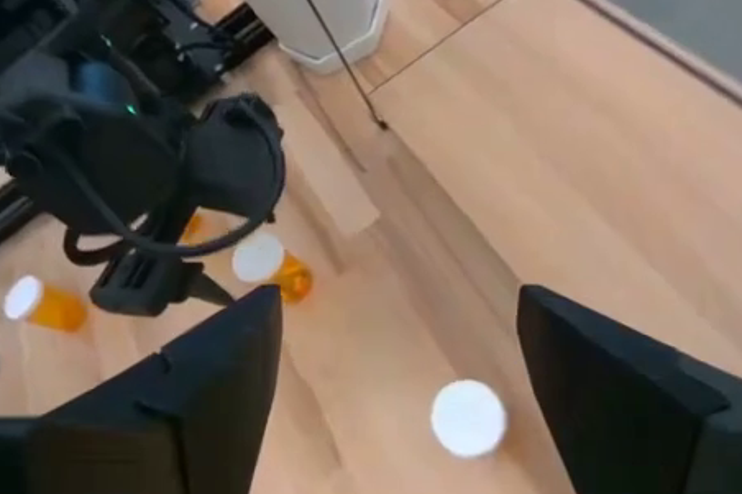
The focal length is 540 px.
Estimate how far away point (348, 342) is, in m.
0.448
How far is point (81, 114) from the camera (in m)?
0.220
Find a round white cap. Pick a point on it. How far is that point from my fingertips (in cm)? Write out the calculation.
Where the fingertips would meet: at (406, 304), depth ≈ 10.9 cm
Round white cap: at (25, 292), depth ≈ 53.3 cm
Ahead = object depth - fingertip depth = 53.3 - 10.9 = 42.4 cm
Right of the fingertips ≈ -34.0 cm
Down from the fingertips ≈ 6.1 cm
Straight-line distance = √(ahead² + right² + down²) = √(42.4² + (-34.0)² + 6.1²) = 54.7 cm
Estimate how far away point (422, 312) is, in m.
0.435
